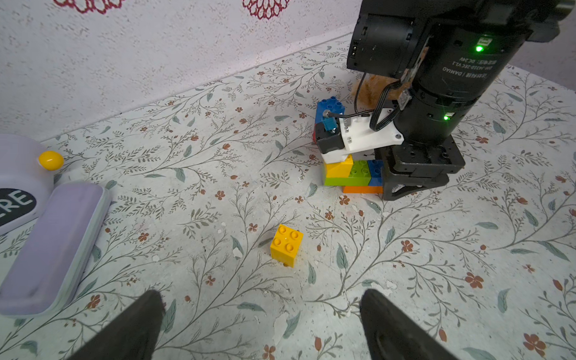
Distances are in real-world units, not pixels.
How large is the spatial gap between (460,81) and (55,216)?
0.489 m

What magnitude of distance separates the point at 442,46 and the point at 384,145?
0.325ft

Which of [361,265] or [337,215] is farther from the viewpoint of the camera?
[337,215]

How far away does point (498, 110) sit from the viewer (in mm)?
444

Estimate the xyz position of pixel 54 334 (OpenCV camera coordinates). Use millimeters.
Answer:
(-281, 175, 228)

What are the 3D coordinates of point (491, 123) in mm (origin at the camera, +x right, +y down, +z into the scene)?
(365, -96, 425)

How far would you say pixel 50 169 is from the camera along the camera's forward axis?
0.308 metres

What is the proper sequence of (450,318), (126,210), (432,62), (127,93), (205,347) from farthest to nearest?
(127,93), (126,210), (450,318), (205,347), (432,62)

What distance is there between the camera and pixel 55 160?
1.016ft

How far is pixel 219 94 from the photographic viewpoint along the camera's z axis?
49.0 centimetres

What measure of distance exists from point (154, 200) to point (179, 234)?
80mm

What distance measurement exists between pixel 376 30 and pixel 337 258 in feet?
0.778

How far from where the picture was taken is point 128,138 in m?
0.410

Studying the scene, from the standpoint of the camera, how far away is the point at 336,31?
2.199 ft

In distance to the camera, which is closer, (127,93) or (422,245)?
(422,245)

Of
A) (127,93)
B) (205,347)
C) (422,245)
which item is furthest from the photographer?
(127,93)

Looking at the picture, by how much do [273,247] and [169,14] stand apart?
486mm

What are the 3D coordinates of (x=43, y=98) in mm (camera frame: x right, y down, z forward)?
(-501, -157, 385)

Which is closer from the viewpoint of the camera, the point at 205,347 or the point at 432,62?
the point at 432,62

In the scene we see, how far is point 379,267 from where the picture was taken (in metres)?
0.281

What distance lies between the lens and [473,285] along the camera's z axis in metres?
0.274

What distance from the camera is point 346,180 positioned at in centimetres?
31.1

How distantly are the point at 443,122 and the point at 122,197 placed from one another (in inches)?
17.88
